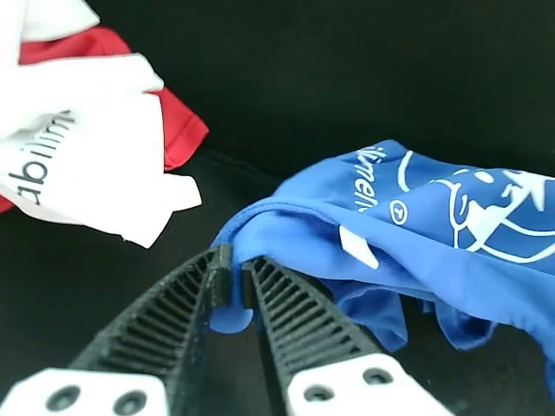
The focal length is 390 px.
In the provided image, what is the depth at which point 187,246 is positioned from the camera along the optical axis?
0.319 meters

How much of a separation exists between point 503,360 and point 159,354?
25.4 centimetres

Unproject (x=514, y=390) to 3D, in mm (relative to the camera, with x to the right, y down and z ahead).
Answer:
(153, 118, 252)

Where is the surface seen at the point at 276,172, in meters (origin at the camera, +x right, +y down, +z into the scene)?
(-0.001, -0.029, 0.327)

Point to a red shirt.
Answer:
(178,121)

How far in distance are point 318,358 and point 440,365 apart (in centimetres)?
22.1

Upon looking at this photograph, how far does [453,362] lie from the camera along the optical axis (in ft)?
0.869

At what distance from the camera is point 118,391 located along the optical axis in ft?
0.229

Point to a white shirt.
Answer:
(88, 147)

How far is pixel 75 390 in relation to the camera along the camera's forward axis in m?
0.071

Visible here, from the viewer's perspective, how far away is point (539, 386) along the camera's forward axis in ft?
0.814

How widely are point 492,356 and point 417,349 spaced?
47 mm

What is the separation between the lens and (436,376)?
0.872ft

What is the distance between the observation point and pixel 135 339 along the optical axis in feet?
0.285

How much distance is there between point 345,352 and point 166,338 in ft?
0.133

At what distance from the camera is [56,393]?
0.070 meters
